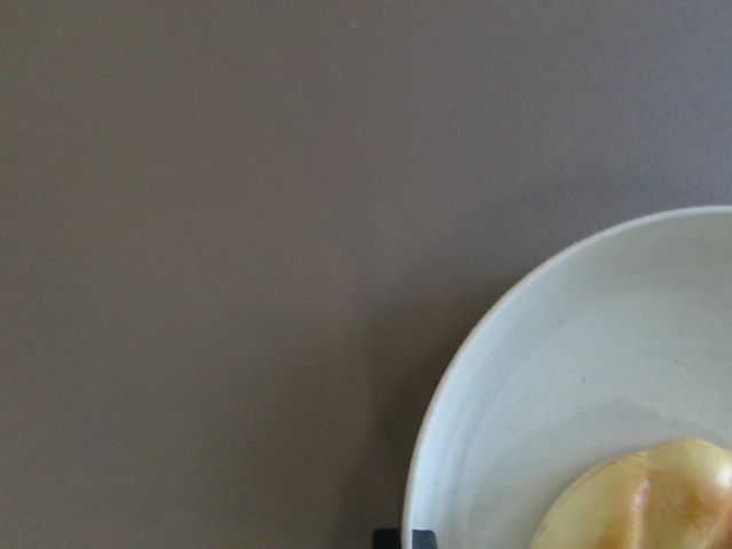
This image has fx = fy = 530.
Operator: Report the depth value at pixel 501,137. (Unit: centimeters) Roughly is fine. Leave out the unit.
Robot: 16
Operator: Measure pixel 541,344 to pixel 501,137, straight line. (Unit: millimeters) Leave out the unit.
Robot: 63
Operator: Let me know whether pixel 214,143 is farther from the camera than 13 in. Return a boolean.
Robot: false
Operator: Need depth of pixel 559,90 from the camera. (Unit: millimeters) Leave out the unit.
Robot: 165
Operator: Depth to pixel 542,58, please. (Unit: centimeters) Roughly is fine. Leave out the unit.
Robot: 16
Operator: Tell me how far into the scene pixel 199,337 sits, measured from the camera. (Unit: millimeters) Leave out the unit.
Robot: 148
